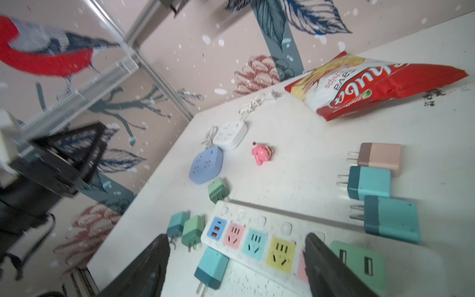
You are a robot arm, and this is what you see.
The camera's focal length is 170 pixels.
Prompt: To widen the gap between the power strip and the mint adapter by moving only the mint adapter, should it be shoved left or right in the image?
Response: right

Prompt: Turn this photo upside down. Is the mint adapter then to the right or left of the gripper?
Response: left

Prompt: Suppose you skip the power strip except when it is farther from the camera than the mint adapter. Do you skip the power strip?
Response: no

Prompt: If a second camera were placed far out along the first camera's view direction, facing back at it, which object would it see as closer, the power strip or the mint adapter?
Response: the power strip

